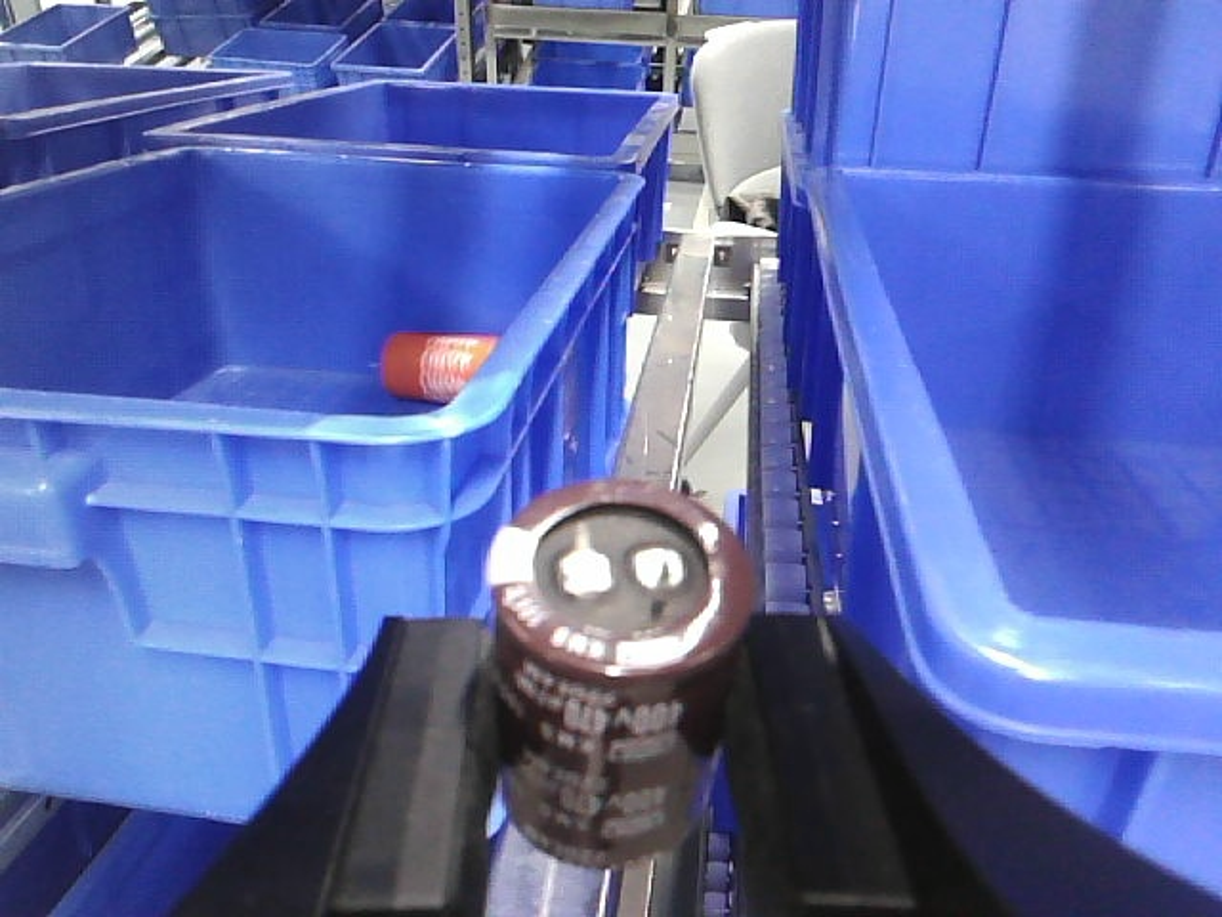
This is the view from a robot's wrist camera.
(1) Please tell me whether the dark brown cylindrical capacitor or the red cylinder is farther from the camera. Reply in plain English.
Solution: Between the red cylinder and the dark brown cylindrical capacitor, the one that lies farther from the camera is the red cylinder.
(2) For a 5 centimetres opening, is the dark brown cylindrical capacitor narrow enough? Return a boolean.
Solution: True
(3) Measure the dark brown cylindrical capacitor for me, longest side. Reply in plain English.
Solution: Measured along its longest side, the dark brown cylindrical capacitor is about 4.2 centimetres.
